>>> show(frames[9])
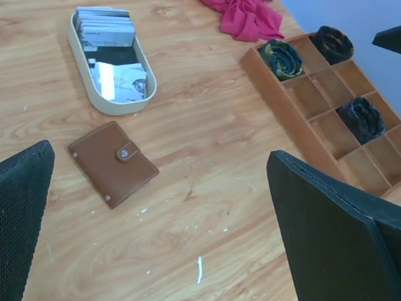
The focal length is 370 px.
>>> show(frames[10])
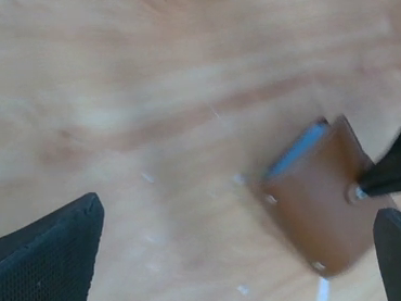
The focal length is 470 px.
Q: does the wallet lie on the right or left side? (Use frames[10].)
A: right
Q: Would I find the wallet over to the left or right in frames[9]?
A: left
